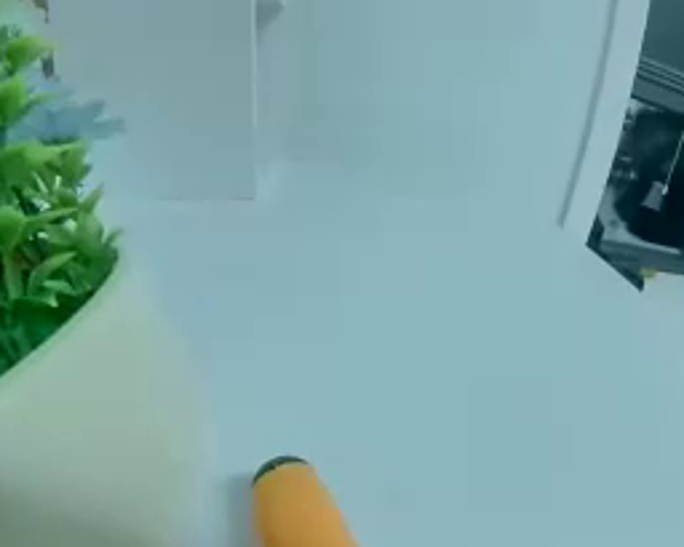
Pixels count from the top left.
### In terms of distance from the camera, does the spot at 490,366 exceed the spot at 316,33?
No.

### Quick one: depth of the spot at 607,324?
27.0 cm.

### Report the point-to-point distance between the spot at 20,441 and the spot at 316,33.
99.4 cm.

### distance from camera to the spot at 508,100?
95.6 cm.

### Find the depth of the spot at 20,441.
6.9 cm.

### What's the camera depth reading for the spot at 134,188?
44.8 cm.

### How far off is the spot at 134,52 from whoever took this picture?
38.7 cm.

